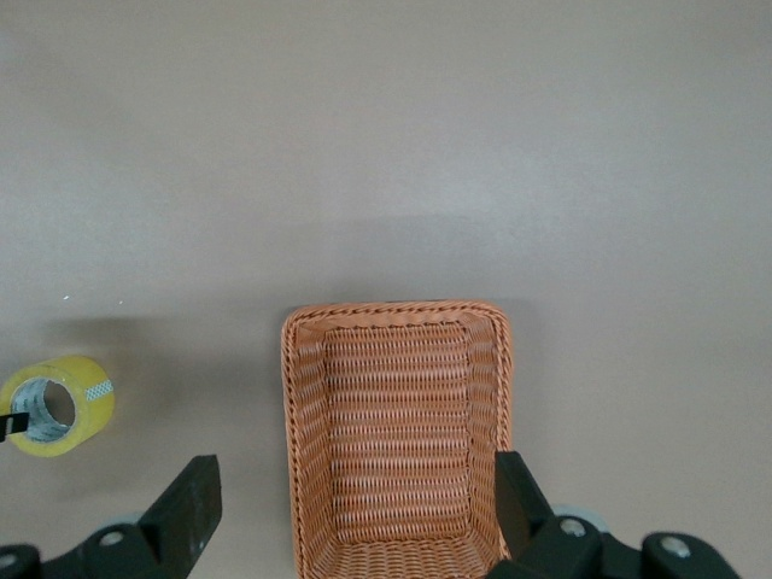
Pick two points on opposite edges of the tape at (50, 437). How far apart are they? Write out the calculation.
True size ≈ 10.3 cm
Opposite edges: (43, 362), (72, 448)
Apparent size = √((72 − 43)² + (448 − 362)²) = 91 px
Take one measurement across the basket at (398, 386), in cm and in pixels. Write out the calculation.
True size ≈ 24.1 cm
Opposite edges: (287, 439), (509, 439)
Apparent size = 509 − 287 = 222 px
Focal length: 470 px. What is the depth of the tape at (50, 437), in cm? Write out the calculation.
Depth = focal length × true size ÷ apparent size = 470 × 10.3 ÷ 91 = 53.2 cm
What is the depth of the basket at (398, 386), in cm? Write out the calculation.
Depth = focal length × true size ÷ apparent size = 470 × 24.1 ÷ 222 = 51.0 cm
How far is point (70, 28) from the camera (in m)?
0.531
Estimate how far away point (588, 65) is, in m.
0.515
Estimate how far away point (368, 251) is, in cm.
54.5
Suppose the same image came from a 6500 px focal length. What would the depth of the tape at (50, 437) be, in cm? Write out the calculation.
Depth = focal length × true size ÷ apparent size = 6500 × 10.3 ÷ 91 = 735.7 cm
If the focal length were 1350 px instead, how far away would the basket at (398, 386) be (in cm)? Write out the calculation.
Depth = focal length × true size ÷ apparent size = 1350 × 24.1 ÷ 222 = 146.6 cm
